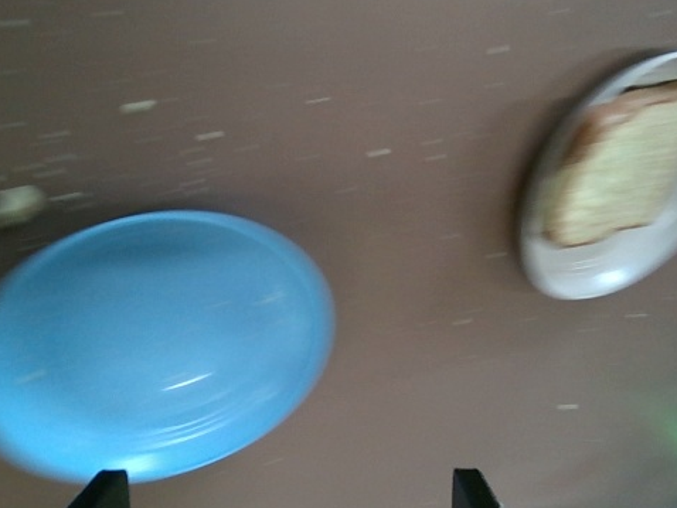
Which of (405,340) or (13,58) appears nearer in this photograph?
(13,58)

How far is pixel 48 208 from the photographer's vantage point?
26.7cm

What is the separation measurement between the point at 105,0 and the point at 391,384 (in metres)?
0.339

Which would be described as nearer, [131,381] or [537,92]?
[131,381]

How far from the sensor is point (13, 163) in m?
0.250

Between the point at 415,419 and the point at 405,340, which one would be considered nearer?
the point at 405,340

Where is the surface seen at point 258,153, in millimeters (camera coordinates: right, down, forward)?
(-43, -54, 298)

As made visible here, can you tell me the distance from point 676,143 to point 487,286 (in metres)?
0.168

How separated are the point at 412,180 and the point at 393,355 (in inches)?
5.97

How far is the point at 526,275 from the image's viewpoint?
449 millimetres

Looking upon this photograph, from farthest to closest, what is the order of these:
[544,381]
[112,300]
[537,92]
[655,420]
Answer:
[655,420]
[544,381]
[537,92]
[112,300]

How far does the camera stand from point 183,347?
33.8 cm

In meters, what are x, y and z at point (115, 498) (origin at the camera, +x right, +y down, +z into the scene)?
(-0.057, 0.063, 0.137)

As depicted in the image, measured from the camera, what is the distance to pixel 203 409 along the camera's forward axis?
0.369m

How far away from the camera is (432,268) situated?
40.1 centimetres

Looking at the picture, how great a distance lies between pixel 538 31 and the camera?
33.4 cm

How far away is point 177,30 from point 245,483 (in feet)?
1.138

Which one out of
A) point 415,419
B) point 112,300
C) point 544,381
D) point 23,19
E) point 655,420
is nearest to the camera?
point 23,19

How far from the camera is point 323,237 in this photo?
34.6 cm

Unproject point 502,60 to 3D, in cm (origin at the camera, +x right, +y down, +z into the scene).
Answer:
(9.8, -11.6, 33.3)

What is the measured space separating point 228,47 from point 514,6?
168 mm

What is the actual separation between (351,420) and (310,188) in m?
0.224

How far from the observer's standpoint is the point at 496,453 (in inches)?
23.26
